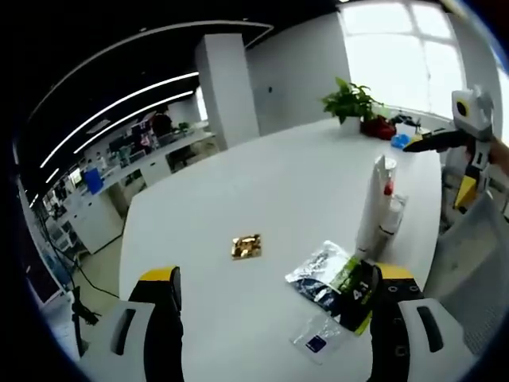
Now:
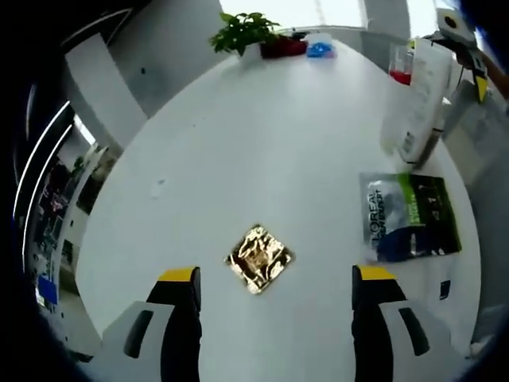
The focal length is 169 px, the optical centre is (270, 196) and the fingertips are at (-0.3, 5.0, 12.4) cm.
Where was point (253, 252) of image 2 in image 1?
[248, 242]
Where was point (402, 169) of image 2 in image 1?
[356, 252]
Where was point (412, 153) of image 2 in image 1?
[359, 241]
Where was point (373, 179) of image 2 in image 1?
[332, 247]
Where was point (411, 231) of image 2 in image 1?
[325, 287]
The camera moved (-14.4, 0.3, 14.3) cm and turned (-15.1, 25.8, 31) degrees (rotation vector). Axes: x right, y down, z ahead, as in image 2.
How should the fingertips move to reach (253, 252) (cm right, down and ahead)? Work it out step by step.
Same point in image 1: (248, 242)
Lens distortion: small
With the camera's turn undone = (248, 242) rotated by (15.1, -25.8, -31) degrees = (186, 228)
Shift in x = 186 - 253 = -67 px
Pixels from centre = 186 - 270 = -84 px
Depth = (focal length * move right - pixels from centre * move ahead) / shift = (169 * (-14.4) - (-84) * 14.3) / (-67) = (-2433.6 - (-1201.2)) / (-67) = -1232.4 / (-67) = 18.4 cm
Right of the camera ~ -1.9 cm
Down from the camera ~ 6.3 cm
Offset = (right, down, depth) - fingertips = (-1.9, 6.3, 18.4) - (-0.3, 5.0, 12.4) = (-1.6, 1.3, 6.0) cm
Between the fingers? no
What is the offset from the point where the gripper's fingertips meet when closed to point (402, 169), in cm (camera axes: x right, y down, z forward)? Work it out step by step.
Same point in image 1: (356, 252)
Lens distortion: too large to triangulate
Depth by eye ~ 17.6 cm
Right of the camera ~ 17.9 cm
Down from the camera ~ -3.8 cm
Offset = (right, down, depth) - fingertips = (17.9, -3.8, 17.6) - (-0.3, 5.0, 12.4) = (18.2, -8.8, 5.2) cm
Between the fingers? no
